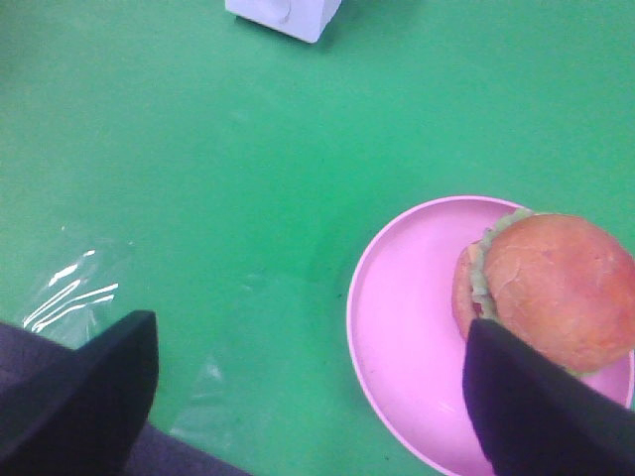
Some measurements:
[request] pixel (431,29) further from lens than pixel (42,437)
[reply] yes
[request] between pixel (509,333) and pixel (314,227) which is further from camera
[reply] pixel (314,227)
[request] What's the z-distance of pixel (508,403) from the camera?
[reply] 9.9 cm
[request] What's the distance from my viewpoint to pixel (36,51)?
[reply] 43.3 cm
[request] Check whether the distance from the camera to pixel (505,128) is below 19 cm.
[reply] no
